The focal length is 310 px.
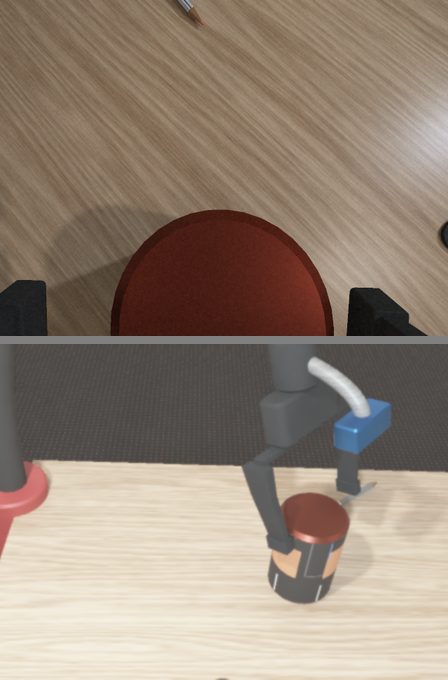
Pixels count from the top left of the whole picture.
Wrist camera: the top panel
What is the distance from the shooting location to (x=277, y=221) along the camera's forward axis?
0.218m

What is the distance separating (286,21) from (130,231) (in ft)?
0.671

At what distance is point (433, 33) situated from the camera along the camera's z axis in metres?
0.260

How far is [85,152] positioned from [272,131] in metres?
0.139

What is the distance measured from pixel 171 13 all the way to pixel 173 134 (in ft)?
0.348

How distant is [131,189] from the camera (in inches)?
8.56

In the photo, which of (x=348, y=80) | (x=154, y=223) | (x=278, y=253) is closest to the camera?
(x=278, y=253)

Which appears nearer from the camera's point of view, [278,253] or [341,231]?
[278,253]

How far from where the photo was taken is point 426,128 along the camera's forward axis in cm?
24.0

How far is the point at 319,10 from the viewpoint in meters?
0.261

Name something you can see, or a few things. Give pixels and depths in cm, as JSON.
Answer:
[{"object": "can", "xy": [221, 282], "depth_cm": 10.2}]

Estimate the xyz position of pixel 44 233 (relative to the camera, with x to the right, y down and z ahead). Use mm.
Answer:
(-125, 46, 207)

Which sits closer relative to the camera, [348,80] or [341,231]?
[341,231]

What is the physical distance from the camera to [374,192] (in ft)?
0.744

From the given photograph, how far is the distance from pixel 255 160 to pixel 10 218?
7.07 inches

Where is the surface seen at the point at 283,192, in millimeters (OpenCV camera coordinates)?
(41, 17, 223)

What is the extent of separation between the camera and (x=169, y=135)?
22.9cm

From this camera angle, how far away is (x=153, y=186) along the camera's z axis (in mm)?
219
